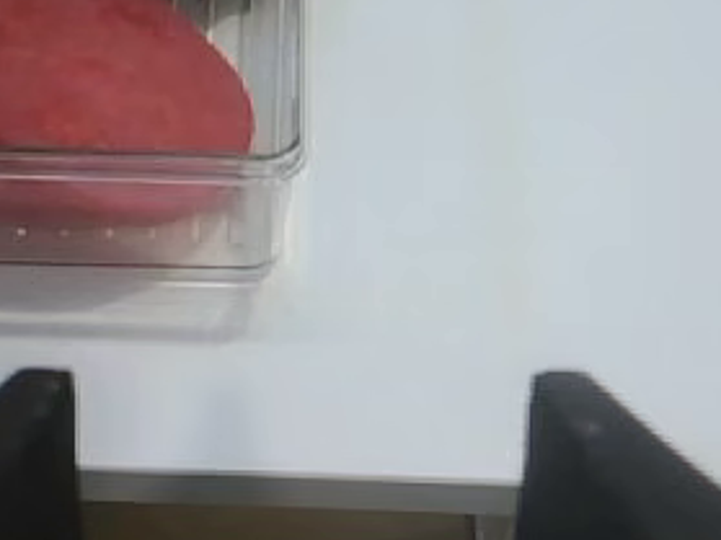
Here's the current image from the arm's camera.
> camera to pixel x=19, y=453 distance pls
9.8 cm
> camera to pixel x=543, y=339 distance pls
31.6 cm
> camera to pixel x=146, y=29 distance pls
33.4 cm
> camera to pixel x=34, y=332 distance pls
30.5 cm
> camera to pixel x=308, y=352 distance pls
30.8 cm
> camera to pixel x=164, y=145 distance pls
31.1 cm
